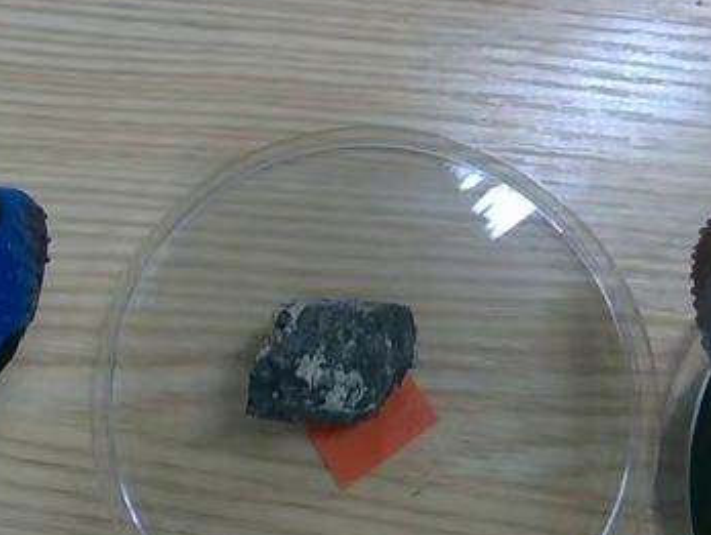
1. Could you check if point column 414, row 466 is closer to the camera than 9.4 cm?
No
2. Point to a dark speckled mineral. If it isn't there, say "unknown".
column 328, row 359
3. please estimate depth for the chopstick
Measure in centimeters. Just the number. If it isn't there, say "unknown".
unknown
